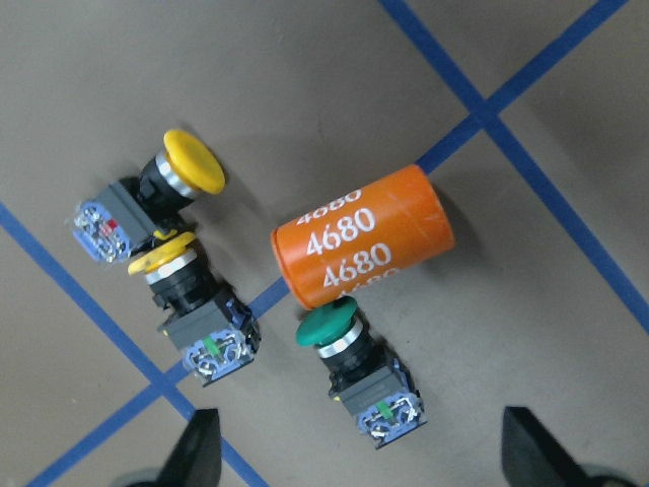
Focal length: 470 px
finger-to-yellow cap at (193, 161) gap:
142 mm
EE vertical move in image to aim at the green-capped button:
Up
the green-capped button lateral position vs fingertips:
12 mm left
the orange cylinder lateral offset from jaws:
16 mm right
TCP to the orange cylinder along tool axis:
60 mm
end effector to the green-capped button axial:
80 mm
